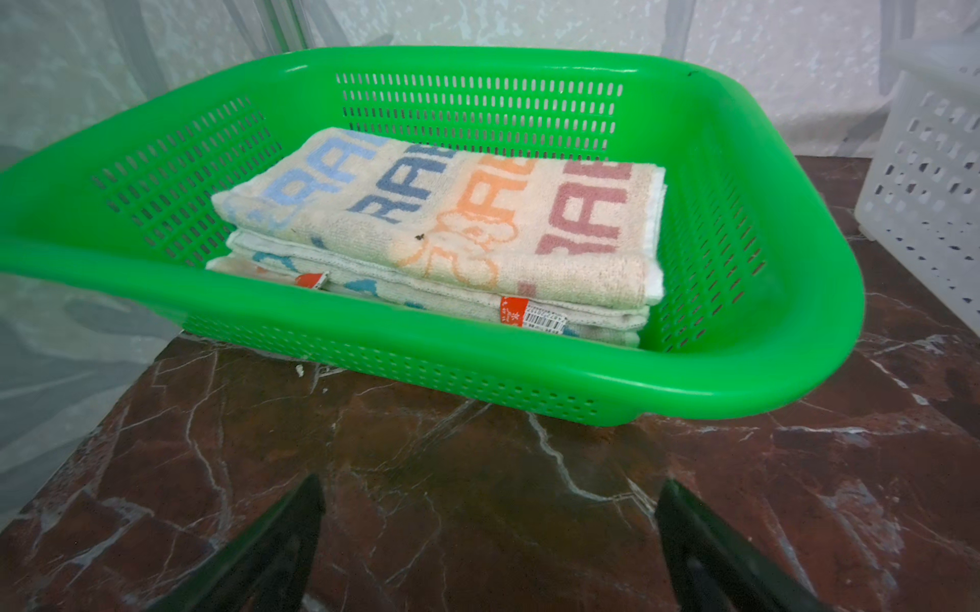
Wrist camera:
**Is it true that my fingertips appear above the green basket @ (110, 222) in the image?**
no

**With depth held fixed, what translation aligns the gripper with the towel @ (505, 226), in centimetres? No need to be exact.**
right by 1 centimeter, up by 3 centimeters

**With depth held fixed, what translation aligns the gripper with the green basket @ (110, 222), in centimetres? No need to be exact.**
left by 22 centimeters, up by 4 centimeters

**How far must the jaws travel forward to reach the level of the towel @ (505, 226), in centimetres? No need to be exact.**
15 centimeters

